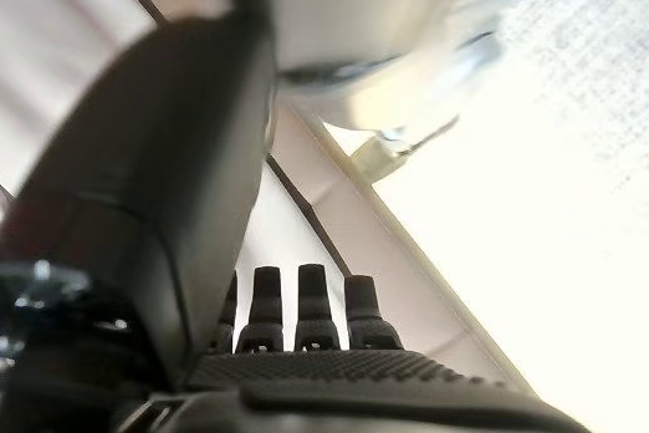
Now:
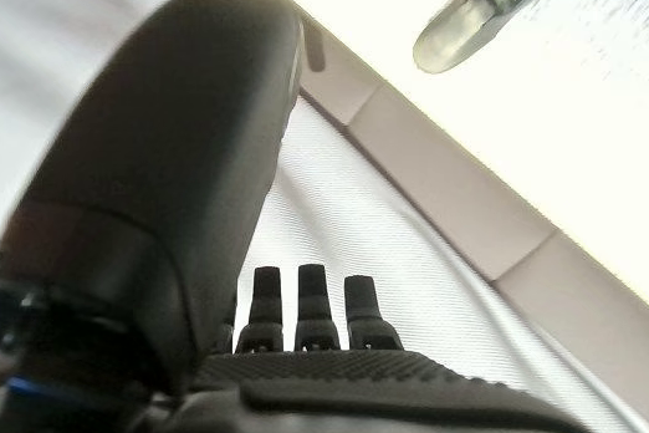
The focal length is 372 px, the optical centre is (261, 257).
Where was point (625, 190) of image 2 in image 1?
[564, 295]
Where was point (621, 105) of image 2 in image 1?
[571, 220]
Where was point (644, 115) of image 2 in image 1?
[590, 233]
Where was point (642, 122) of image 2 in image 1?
[587, 239]
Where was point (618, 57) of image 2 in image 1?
[575, 178]
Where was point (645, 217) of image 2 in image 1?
[578, 322]
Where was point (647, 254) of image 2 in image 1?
[574, 355]
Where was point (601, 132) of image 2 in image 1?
[549, 240]
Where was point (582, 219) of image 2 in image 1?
[522, 312]
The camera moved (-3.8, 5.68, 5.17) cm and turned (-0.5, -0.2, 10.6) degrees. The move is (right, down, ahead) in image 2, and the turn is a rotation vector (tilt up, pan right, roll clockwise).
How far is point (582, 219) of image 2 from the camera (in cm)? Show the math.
In image 1: (522, 312)
Lens distortion: small
With the camera's turn undone = (522, 312) rotated by (0.5, 0.2, -10.6) degrees = (529, 260)
Disparity in x = 529 - 582 = -53 px
Pixels from centre = 529 - 261 = 268 px
Depth = (focal length * move right - pixels from centre * move ahead) / disparity = (372 * (-3.8) - 268 * 5.17) / (-53) = (-1413.6 - 1385.56) / (-53) = -2799.16 / (-53) = 52.8 cm
